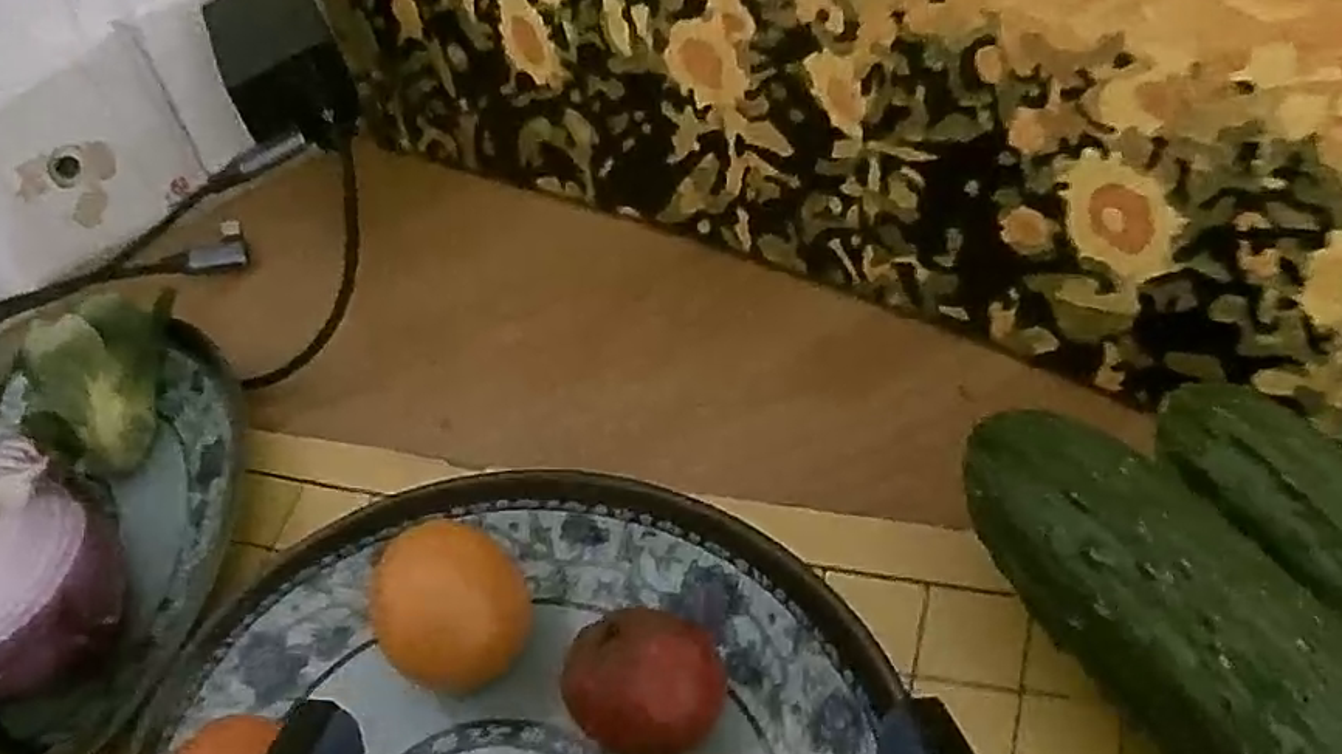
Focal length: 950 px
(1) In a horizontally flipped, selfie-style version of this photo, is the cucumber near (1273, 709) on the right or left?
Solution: Left.
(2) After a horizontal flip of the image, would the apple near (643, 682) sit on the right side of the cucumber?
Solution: Yes.
